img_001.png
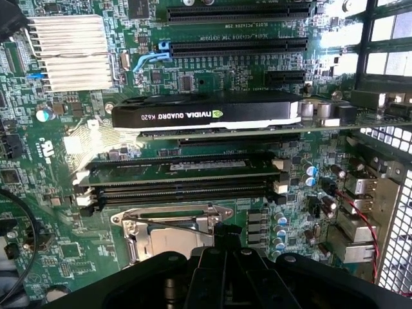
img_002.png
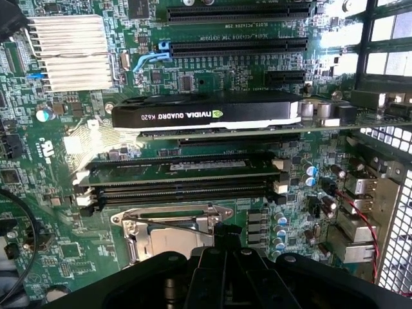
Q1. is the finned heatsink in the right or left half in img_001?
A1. Left.

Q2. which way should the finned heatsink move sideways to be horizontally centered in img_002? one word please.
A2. Right.

